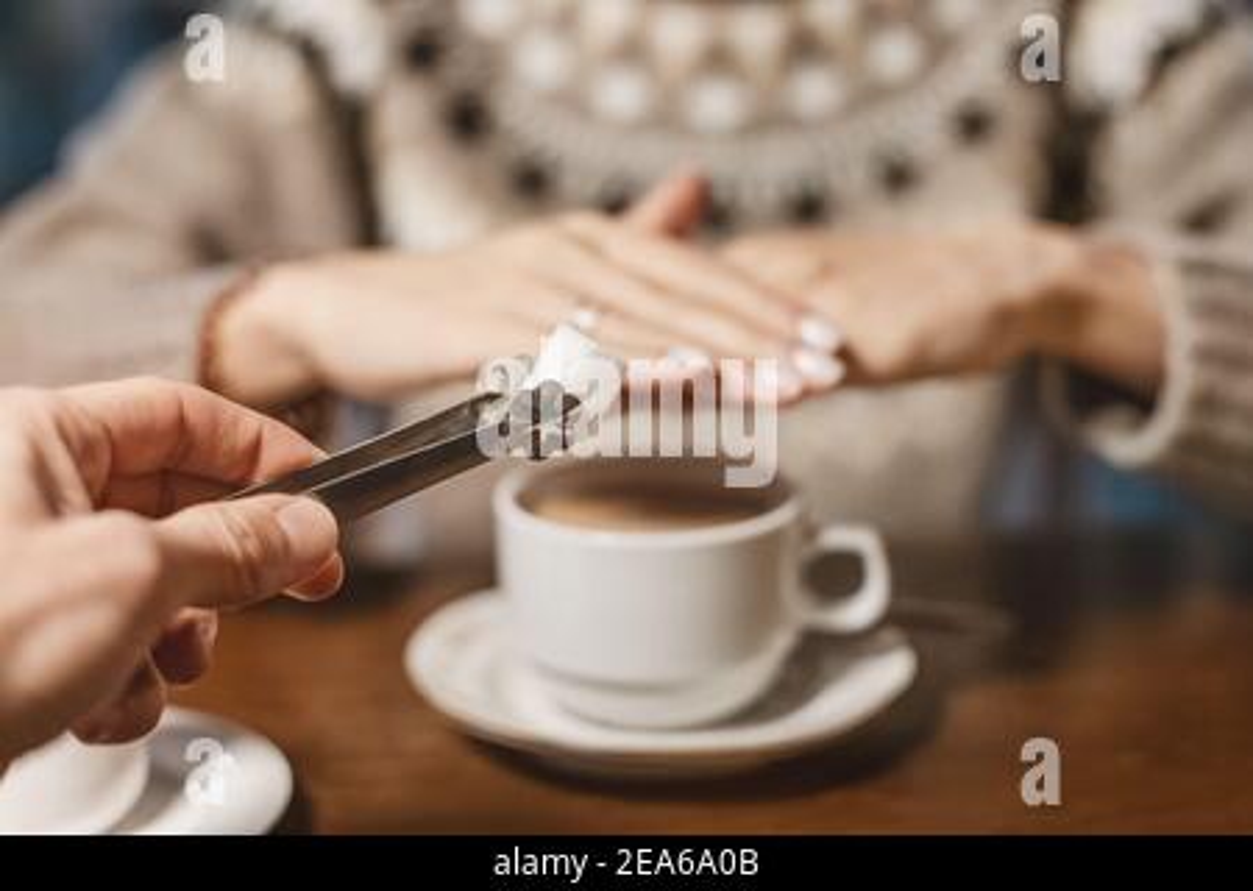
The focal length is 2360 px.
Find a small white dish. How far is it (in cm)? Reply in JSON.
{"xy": [722, 747], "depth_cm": 63.9}
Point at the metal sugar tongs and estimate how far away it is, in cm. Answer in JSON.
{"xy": [432, 449], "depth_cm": 51.6}
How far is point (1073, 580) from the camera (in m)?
0.82
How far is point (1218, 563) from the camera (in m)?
0.83
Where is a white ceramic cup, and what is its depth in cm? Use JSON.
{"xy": [669, 597], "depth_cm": 64.8}
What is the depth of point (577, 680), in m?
0.66
